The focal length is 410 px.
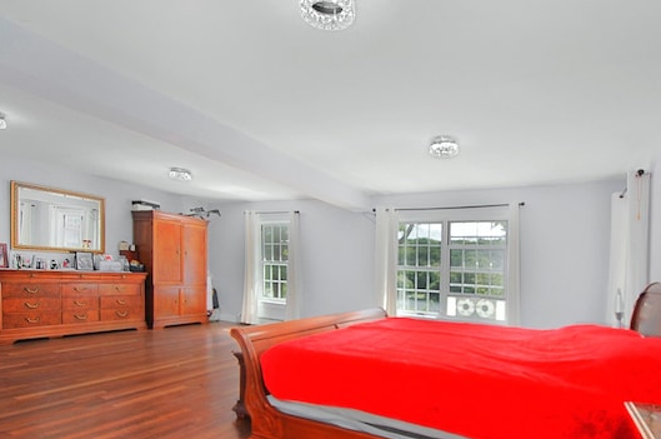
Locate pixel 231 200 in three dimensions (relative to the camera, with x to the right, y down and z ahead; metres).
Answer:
(-1.91, -0.36, 7.93)

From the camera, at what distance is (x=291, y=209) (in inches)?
293

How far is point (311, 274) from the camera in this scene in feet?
23.6

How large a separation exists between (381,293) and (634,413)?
532cm

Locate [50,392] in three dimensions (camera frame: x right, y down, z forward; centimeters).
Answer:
(-225, 139, 323)

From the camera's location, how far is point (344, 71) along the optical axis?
2497mm

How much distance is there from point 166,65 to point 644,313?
3.54 m

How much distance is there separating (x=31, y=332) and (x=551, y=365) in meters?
5.89

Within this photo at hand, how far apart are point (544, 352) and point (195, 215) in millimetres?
6871

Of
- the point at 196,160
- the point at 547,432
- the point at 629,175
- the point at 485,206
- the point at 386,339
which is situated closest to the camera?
the point at 547,432

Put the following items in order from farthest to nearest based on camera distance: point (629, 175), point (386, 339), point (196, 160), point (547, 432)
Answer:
point (196, 160) > point (629, 175) > point (386, 339) > point (547, 432)

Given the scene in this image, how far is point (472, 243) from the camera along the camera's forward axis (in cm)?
605

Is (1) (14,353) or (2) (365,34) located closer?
(2) (365,34)

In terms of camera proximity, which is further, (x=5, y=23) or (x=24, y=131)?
(x=24, y=131)

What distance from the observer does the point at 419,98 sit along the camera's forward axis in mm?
2848

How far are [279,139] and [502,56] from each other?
2114mm

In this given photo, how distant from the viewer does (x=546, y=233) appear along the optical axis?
18.1ft

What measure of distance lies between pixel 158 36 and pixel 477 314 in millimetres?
5365

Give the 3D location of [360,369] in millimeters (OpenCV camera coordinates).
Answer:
(153, 761, 2035)

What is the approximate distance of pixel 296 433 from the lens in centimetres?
218

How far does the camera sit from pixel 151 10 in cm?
195

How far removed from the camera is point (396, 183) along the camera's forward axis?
18.9 feet

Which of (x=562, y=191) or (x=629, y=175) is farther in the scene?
(x=562, y=191)
